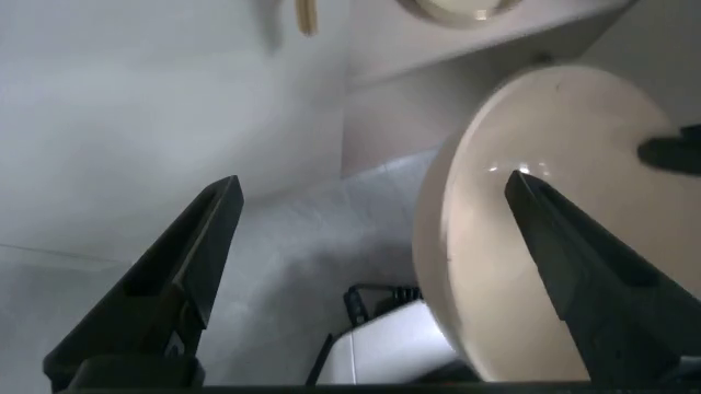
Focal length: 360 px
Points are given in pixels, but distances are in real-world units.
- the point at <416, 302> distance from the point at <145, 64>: 0.408 metres
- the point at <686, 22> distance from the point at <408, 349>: 0.479 metres
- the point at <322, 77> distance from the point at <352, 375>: 0.357 metres
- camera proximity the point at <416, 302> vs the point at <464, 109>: the point at <416, 302>
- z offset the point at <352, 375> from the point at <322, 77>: 0.143 metres
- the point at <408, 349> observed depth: 0.467 metres
